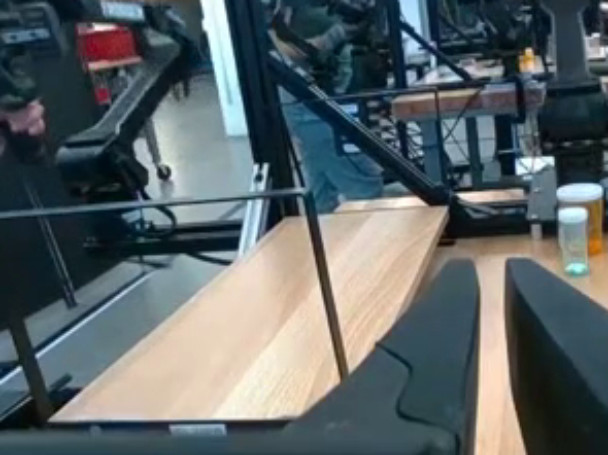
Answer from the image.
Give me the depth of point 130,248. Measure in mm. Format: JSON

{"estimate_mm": 960}

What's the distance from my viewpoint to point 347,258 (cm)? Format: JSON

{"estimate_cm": 63.8}

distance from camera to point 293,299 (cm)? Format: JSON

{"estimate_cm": 56.9}

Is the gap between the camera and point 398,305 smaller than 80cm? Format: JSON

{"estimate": true}

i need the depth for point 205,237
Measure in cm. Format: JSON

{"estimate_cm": 93.8}

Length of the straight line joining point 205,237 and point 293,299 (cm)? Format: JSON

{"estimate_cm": 39.1}

